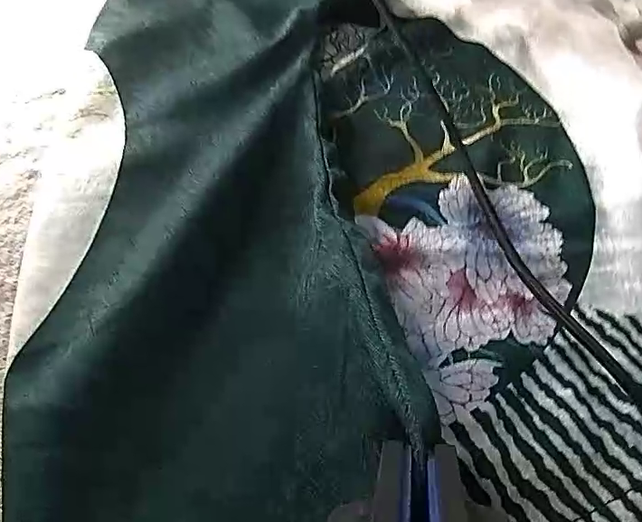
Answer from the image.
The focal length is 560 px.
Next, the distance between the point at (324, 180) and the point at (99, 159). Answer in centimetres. about 8.7 centimetres
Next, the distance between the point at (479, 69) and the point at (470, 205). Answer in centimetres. about 10.5 centimetres
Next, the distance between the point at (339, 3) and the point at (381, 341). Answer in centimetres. about 22.2 centimetres
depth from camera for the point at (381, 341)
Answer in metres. about 0.160 metres
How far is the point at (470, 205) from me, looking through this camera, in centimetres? about 20.4 centimetres
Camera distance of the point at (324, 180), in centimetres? about 20.3 centimetres
